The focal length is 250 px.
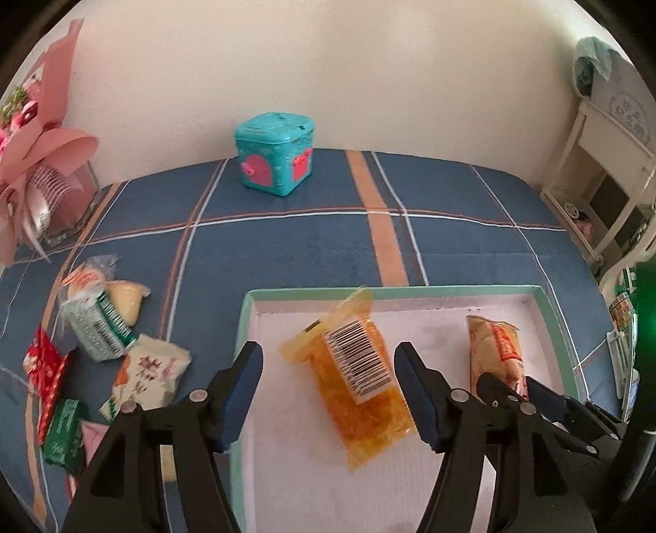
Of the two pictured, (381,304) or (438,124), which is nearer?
(381,304)

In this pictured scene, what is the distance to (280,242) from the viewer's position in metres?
0.246

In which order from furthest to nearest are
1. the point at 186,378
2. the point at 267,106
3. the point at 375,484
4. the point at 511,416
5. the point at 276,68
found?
the point at 267,106
the point at 276,68
the point at 186,378
the point at 375,484
the point at 511,416

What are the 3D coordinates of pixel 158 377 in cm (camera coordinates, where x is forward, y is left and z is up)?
(15.0, 12.8, -7.4)

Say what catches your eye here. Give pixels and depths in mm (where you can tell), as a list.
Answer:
- orange see-through pack (353, 381)
- red pack (43, 361)
- white pack (152, 373): 150 mm
- pale round cup (127, 301): 179 mm
- teal toy box (275, 153): 243 mm
- pink paper bouquet (37, 151)

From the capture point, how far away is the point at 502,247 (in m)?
0.259

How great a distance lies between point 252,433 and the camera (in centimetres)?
14.9

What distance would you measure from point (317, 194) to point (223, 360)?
21.5 cm

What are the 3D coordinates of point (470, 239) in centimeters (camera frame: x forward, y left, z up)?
(26.1, -17.1, 4.9)

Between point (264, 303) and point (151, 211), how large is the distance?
0.246 metres

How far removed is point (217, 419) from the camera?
0.066 m

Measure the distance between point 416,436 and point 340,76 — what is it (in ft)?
1.399

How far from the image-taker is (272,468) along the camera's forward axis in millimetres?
135

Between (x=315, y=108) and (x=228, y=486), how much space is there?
45.0 centimetres

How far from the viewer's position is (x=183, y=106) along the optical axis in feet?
0.886

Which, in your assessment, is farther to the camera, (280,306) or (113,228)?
(113,228)

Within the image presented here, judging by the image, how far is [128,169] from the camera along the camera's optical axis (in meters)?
0.325

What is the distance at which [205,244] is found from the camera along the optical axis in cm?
24.3
